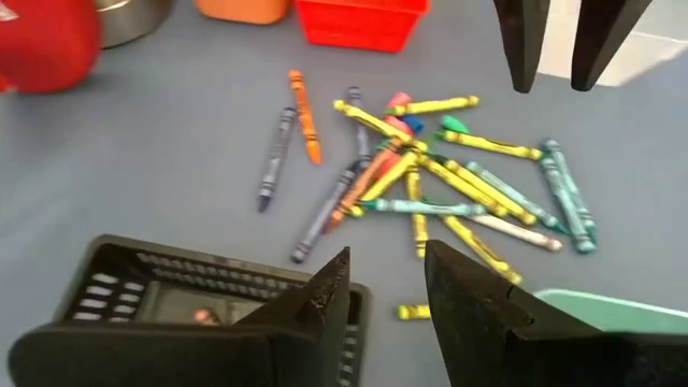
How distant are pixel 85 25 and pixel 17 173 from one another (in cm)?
12.1

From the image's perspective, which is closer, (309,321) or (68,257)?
(309,321)

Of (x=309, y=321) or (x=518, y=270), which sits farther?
(x=518, y=270)

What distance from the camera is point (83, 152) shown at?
10.50 inches

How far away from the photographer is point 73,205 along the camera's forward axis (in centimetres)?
24.9

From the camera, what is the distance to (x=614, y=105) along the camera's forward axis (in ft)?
1.041

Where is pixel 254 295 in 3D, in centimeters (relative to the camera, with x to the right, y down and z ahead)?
(-5.8, 6.2, 21.8)

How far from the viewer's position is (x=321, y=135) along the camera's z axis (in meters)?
0.285

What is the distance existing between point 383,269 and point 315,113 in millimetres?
140

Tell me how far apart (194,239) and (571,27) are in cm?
33.2

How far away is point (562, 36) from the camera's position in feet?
0.928

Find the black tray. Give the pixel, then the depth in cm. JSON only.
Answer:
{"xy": [203, 290], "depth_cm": 22.8}

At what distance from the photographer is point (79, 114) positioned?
279mm

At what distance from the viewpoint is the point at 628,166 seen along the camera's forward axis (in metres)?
0.293

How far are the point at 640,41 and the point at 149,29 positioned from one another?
1.360 ft

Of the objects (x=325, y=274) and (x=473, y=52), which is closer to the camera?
(x=325, y=274)

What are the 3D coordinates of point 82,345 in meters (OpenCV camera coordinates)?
(-0.028, 0.016, 0.036)

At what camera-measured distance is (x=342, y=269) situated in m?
0.085
